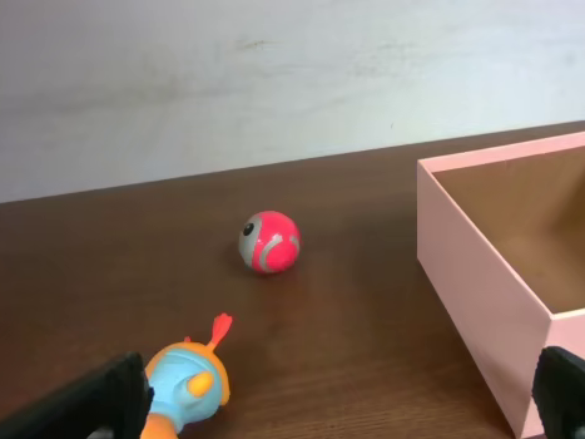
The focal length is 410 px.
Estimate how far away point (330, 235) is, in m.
0.449
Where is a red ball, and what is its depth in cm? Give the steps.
Pixel: (267, 242)
Edges: (238, 242), (300, 242)
Apparent span = 300 − 238 = 62 px
True span ≈ 5.8 cm
Distance from the camera = focal length × true span ÷ apparent span = 410 × 5.8 ÷ 62 = 38.4 cm
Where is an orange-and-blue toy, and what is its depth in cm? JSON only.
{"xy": [183, 391], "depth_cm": 24.5}
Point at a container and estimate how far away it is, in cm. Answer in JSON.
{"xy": [482, 315], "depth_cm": 26.5}
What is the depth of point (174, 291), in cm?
39.6
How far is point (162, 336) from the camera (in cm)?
34.8
